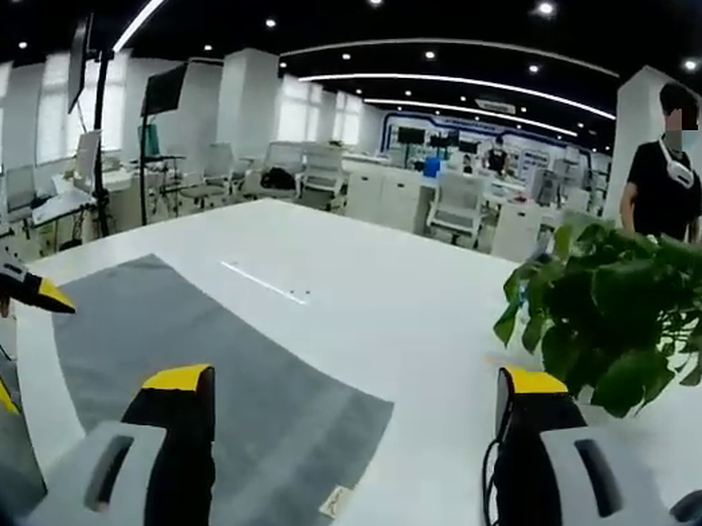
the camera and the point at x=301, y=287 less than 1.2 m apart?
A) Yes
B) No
A)
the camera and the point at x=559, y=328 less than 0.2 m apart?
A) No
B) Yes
A)
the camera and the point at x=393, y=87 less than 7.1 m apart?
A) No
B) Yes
B)
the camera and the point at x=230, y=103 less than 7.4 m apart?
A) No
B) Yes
B)
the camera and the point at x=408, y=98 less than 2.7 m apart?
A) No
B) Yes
A)
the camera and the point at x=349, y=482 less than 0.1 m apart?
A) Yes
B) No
B)
